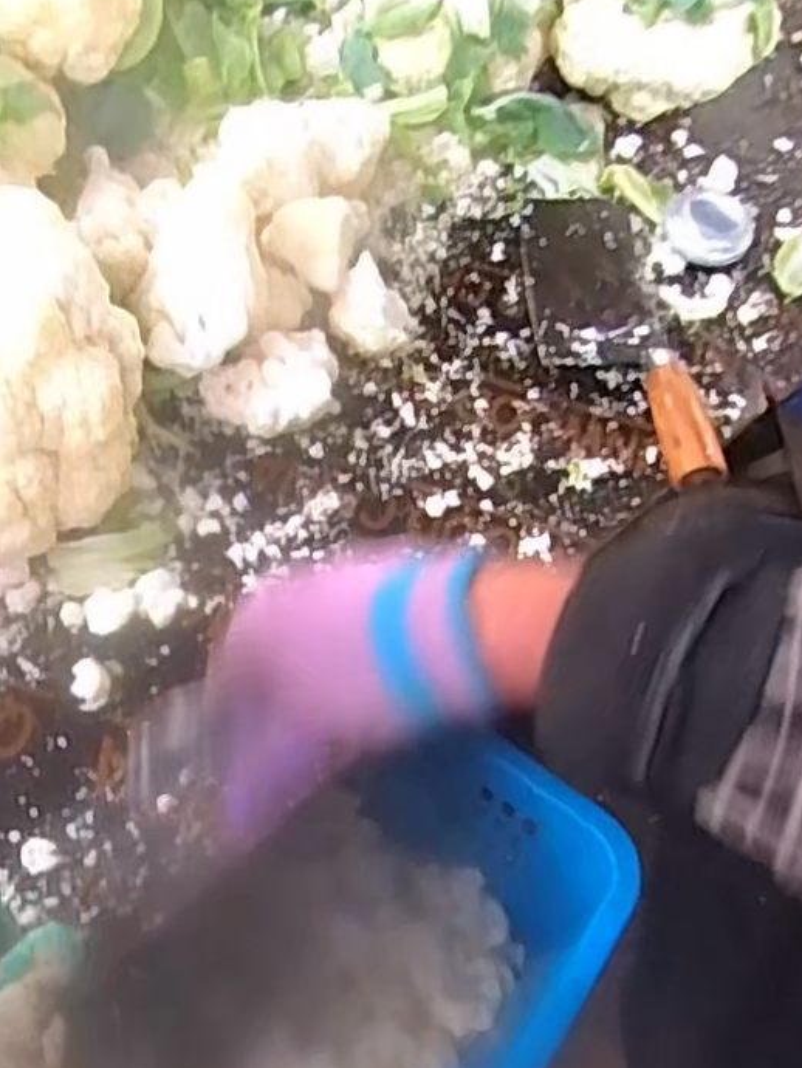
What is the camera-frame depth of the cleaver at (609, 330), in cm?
64.6
